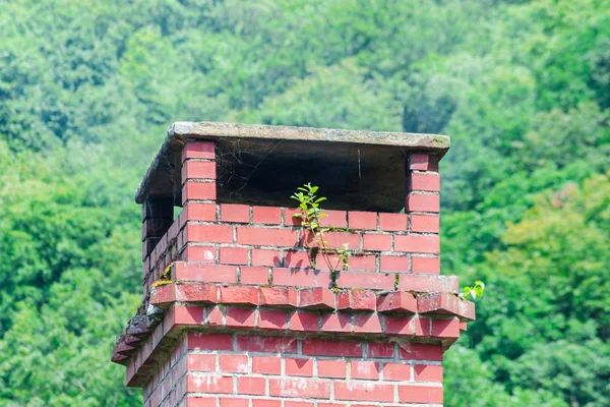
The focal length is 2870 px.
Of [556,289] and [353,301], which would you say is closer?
[353,301]

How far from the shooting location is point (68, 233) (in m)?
78.2

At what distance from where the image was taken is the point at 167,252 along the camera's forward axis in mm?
11492

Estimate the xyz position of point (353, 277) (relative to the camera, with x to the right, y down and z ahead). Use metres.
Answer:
(0.18, 0.27, 10.61)

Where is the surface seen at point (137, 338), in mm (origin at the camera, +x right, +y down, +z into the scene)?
(-668, 538, 11453)

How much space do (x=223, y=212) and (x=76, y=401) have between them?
4734cm

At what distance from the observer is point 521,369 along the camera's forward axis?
6675cm

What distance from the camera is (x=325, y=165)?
11805 mm

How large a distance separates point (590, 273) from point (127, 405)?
20.3 m

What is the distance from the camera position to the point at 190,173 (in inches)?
420

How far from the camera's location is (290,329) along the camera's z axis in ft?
33.8

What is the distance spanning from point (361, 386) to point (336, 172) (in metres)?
1.84

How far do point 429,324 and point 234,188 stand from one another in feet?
7.34

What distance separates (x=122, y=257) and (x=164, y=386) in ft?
210

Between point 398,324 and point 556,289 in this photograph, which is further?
point 556,289

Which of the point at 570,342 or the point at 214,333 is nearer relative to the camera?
the point at 214,333

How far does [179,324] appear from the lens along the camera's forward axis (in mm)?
10148

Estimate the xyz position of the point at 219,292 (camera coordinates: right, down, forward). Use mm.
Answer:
(-306, 316, 10203)

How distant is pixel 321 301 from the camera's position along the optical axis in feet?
33.7

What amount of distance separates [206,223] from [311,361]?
664mm

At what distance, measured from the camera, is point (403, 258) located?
35.5 feet
